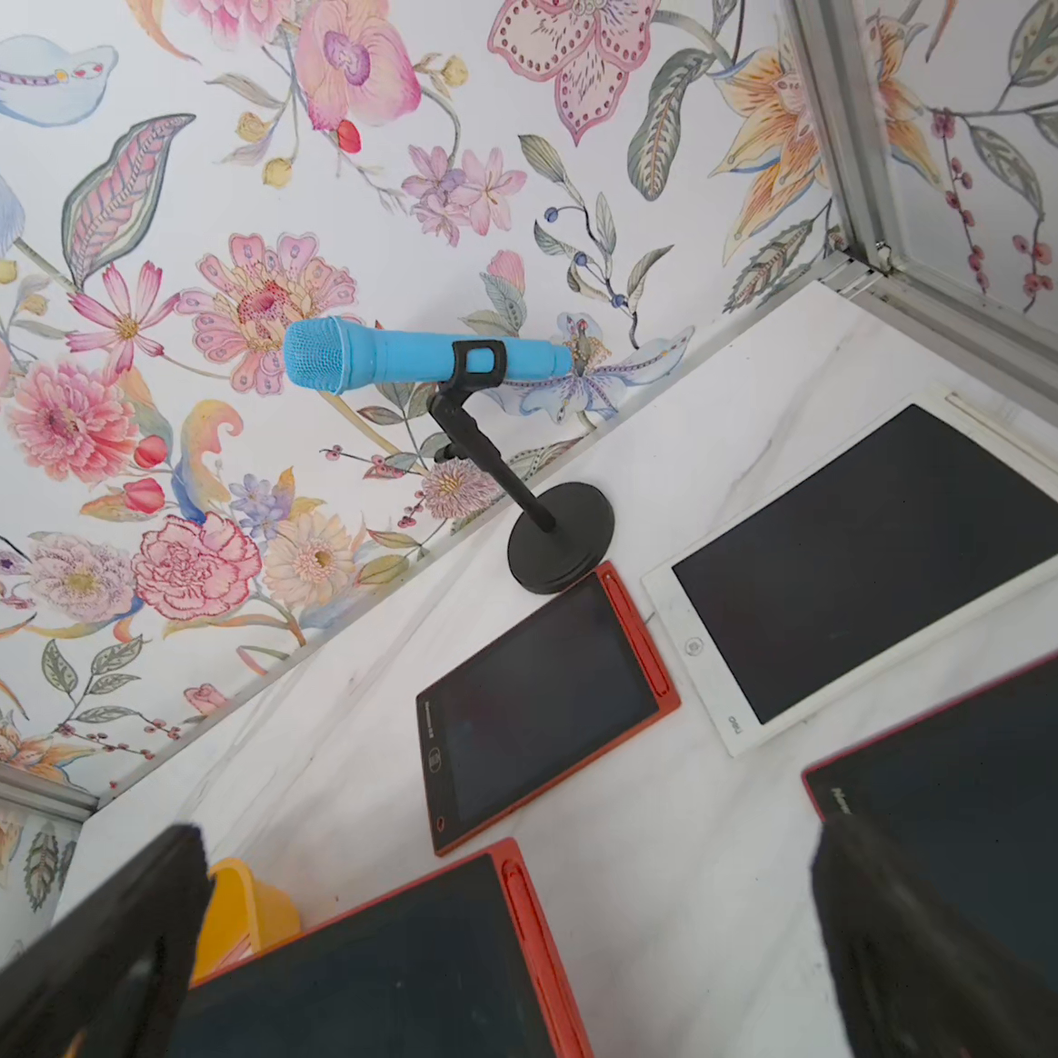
> If I put my fingers on the right side of the red tablet at pixel (x=416, y=993), from the camera's view, are they between the red tablet at pixel (x=416, y=993) and the white-framed tablet at pixel (x=932, y=520)?
1. yes
2. no
1
> Which image half, left or right, should the arm drop a lid in so it is on the other side from the white-framed tablet at pixel (x=932, y=520)?
1. right
2. left
2
